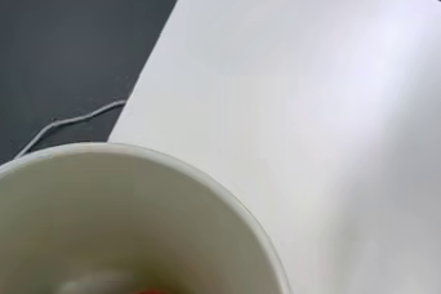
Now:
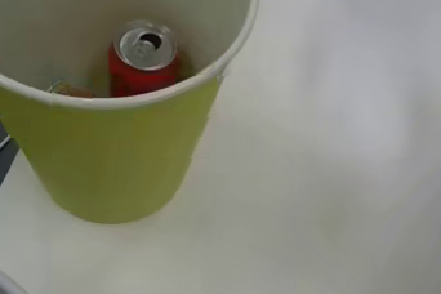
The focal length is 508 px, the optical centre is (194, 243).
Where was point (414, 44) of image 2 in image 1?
out of view
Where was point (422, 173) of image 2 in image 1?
out of view
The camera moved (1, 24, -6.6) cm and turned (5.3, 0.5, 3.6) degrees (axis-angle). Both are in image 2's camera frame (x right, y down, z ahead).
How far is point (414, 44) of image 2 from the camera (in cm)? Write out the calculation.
Same point in image 1: out of view, so can't triangulate
Depth by eye ≈ 66.1 cm
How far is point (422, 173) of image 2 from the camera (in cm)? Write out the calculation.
Same point in image 1: out of view, so can't triangulate
Depth by eye ≈ 58.7 cm
